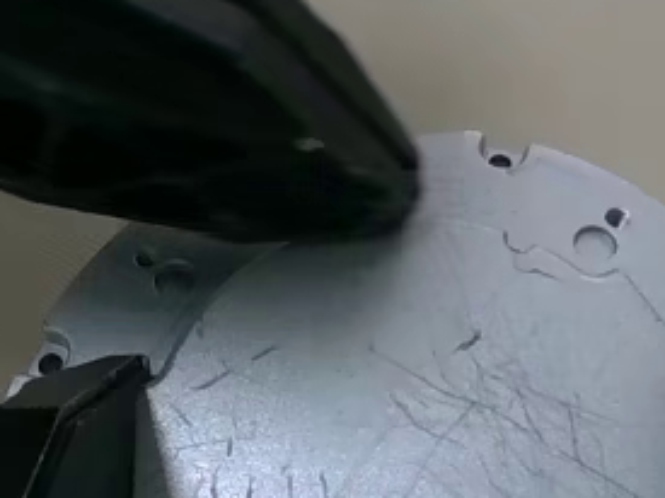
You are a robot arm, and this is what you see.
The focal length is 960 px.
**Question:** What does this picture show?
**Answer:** It shows a close-up of a round, scratched, silver metal part with two dark gripper fingers in front of it.

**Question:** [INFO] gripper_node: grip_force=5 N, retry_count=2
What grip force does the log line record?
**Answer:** The recorded grip force is 5 N.

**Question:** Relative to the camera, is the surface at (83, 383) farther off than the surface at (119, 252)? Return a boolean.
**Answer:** false

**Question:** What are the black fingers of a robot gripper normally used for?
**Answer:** They are used for grasping and holding objects.

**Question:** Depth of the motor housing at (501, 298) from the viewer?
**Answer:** roughly 0.104 m

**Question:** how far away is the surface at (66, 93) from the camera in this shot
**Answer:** roughly 0.078 m

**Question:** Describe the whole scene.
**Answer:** A round silver metal part with small holes and notches around its rim sits against a plain beige surface. Its face is covered in scratches and dark scuff marks. Two black gripper fingers come in from the left, and the upper one is blurry.

